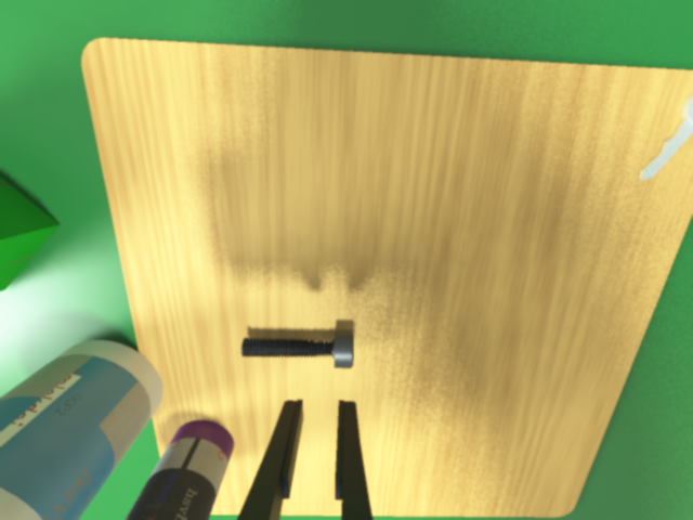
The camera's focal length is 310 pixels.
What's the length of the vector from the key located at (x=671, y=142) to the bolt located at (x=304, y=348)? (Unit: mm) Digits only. 228
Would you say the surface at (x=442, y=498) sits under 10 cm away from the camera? No
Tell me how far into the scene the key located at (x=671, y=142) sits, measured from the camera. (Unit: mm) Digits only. 165
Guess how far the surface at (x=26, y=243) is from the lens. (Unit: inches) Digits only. 6.5
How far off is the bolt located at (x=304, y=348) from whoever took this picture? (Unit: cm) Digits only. 18.7
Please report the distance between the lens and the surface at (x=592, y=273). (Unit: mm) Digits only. 191
